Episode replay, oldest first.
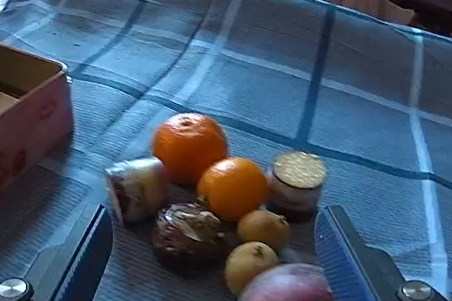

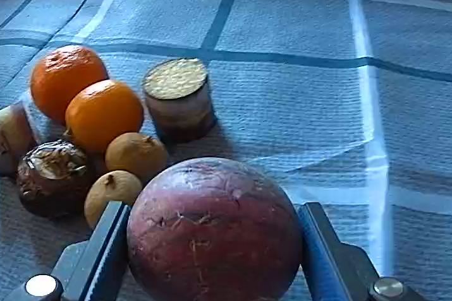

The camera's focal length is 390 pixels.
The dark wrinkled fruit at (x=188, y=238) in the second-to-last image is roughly 3.7 centimetres across.
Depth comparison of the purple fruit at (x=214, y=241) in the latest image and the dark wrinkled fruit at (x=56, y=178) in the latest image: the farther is the dark wrinkled fruit.
